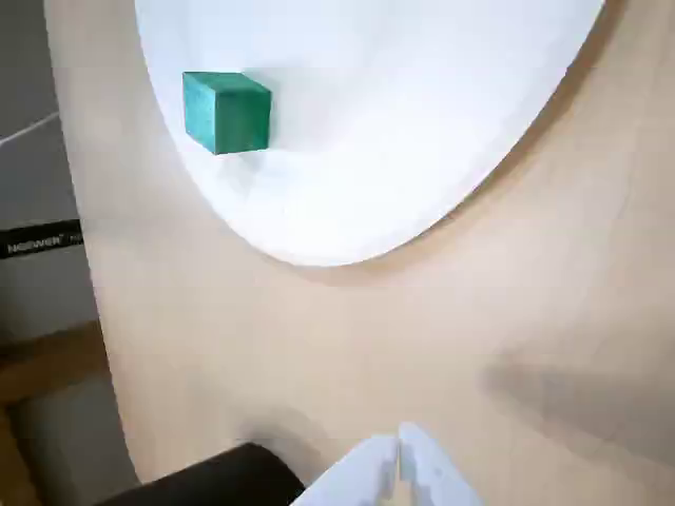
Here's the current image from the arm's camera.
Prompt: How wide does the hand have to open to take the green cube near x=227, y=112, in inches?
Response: 1.2

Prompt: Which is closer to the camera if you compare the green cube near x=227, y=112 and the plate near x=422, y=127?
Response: plate

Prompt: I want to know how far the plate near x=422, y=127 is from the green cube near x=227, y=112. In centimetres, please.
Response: 6.4

